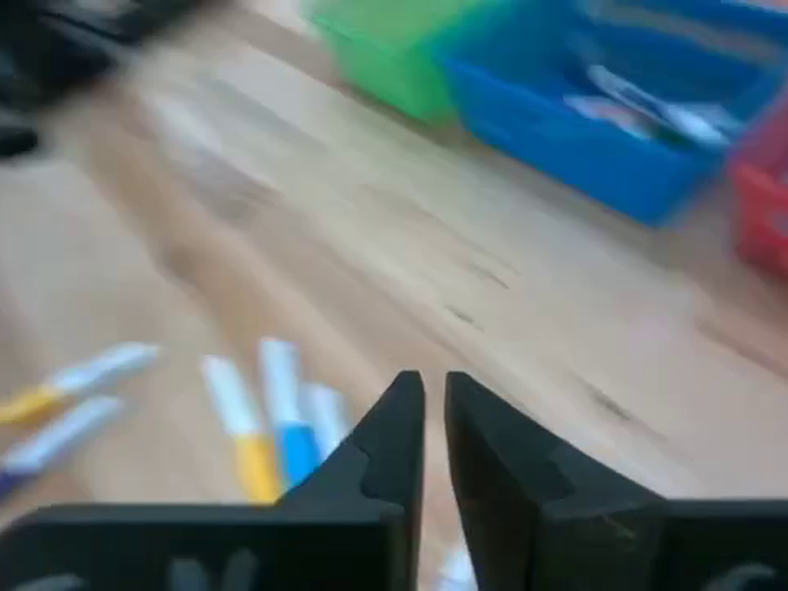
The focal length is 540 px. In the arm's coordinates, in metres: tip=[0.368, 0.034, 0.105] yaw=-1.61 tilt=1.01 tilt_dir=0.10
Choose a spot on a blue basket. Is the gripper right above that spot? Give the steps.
Blue basket: pixel (513, 56)
Going straight down, the gripper lands at: (477, 529)
Gap right in the picture ≈ 0.049 m
Gap up in the picture ≈ 0.255 m
Picture right, in the arm's axes = (cos(yaw), sin(yaw)) = (cos(-1.61), sin(-1.61)) = (-0.039, -0.999)
Picture up, in the arm's axes = (-sin(yaw), cos(yaw)) = (0.999, -0.039)
Move = gap right * picture right + gap up * picture up = 0.049 * (-0.039, -0.999) + 0.255 * (0.999, -0.039) = (0.253, -0.059) m
New position = tip + move = (0.368, 0.034) + (0.253, -0.059) = (0.621, -0.025) m
Distance to move = sqrt(0.253^2 + (-0.059)^2) = 0.260 m
Lined up (within 0.02 m)? 0.260 >= 0.02, so no
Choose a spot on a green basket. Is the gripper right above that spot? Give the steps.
Green basket: pixel (370, 51)
Going straight down, the gripper lands at: (477, 529)
Gap right in the picture ≈ -0.038 m
Gap up in the picture ≈ 0.278 m
Picture right, in the arm's axes = (cos(yaw), sin(yaw)) = (cos(-1.61), sin(-1.61)) = (-0.039, -0.999)
Picture up, in the arm's axes = (-sin(yaw), cos(yaw)) = (0.999, -0.039)
Move = gap right * picture right + gap up * picture up = -0.038 * (-0.039, -0.999) + 0.278 * (0.999, -0.039) = (0.279, 0.027) m
New position = tip + move = (0.368, 0.034) + (0.279, 0.027) = (0.647, 0.061) m
Distance to move = sqrt(0.279^2 + 0.027^2) = 0.280 m
Lined up (within 0.02 m)? 0.280 >= 0.02, so no
